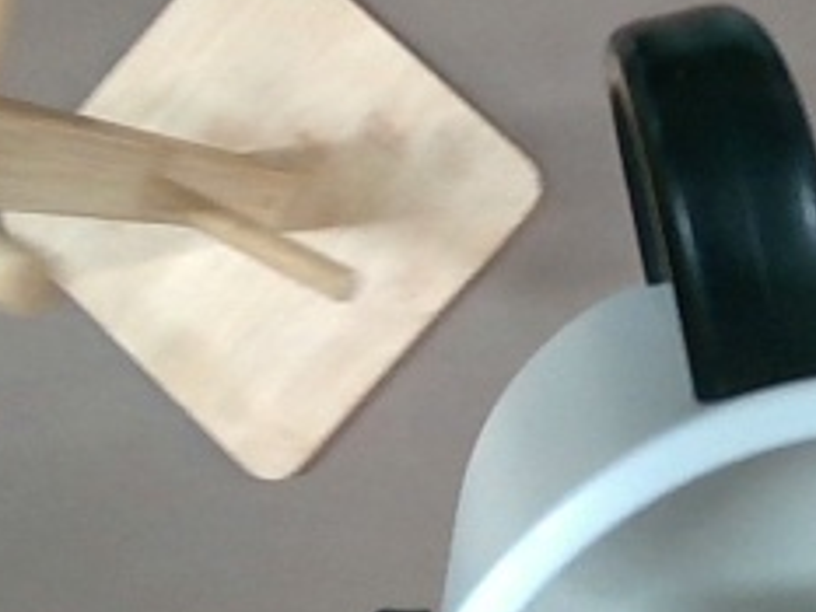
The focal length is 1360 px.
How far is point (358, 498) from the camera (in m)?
0.525
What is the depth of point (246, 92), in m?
0.528
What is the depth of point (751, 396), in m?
0.123
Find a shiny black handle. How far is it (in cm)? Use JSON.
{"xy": [712, 131], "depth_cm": 12.7}
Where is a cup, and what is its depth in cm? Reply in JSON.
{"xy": [814, 557], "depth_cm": 20.1}
